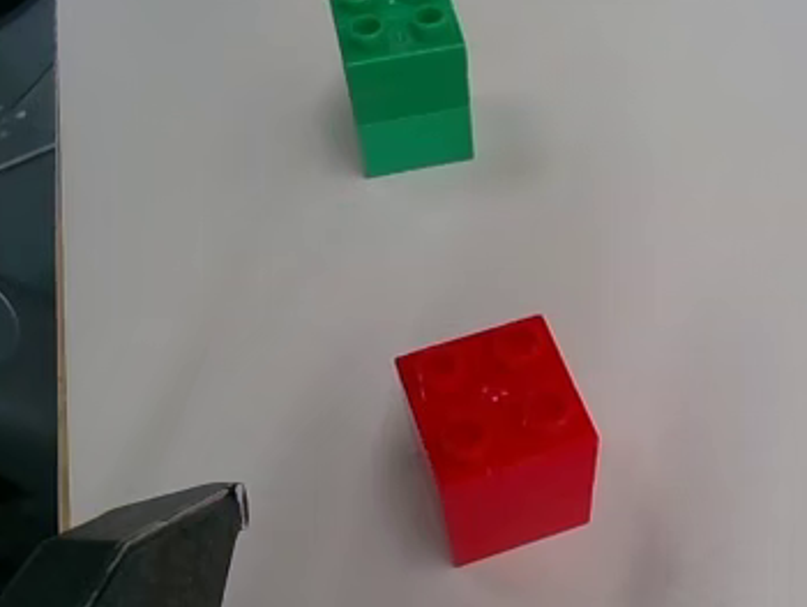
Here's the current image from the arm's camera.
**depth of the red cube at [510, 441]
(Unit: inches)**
Approx. 6in.

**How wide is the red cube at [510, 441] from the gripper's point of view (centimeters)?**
Approx. 3cm.

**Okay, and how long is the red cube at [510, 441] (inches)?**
Approx. 2in.

